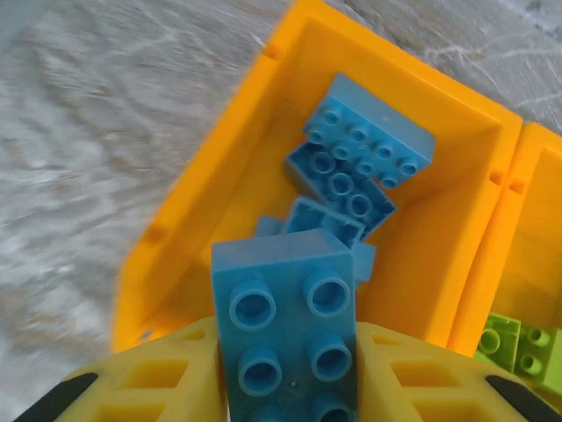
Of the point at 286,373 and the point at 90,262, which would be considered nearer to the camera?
the point at 286,373

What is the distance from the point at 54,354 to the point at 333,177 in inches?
6.98

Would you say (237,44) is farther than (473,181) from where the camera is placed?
Yes

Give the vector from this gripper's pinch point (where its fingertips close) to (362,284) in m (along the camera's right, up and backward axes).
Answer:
(0.044, -0.008, -0.111)

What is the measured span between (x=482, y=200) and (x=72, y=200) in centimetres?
21.2

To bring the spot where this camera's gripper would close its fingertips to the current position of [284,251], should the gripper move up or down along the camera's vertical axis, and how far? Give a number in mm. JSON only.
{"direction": "up", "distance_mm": 26}

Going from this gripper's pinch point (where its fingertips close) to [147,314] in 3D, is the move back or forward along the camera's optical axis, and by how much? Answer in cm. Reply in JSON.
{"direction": "forward", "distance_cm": 5.1}

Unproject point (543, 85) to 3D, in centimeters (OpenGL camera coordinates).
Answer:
(20.0, 9.7, -26.4)

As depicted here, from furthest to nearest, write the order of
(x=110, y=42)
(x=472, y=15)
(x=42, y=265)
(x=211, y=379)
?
(x=472, y=15) > (x=110, y=42) > (x=42, y=265) > (x=211, y=379)

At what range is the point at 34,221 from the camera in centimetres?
19.1

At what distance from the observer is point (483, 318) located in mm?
135

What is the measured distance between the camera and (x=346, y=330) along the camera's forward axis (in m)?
0.079

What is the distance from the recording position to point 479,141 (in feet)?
0.536

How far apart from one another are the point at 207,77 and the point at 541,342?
0.252 meters

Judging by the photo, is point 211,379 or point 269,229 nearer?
point 211,379

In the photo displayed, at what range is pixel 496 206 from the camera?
0.480 feet

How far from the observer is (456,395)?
5.7 cm

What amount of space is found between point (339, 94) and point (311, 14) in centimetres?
3.7

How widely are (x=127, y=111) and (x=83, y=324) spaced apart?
126 millimetres

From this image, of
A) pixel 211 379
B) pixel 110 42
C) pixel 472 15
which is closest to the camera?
pixel 211 379

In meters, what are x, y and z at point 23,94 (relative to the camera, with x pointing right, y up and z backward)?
(-0.156, 0.070, -0.203)

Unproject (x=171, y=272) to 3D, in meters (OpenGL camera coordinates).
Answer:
(-0.051, -0.027, -0.154)

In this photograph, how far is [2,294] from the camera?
18.1cm

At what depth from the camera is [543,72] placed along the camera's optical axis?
26.6 centimetres

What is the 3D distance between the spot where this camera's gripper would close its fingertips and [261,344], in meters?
0.017

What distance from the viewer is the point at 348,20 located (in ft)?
0.503

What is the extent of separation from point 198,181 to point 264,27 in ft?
0.515
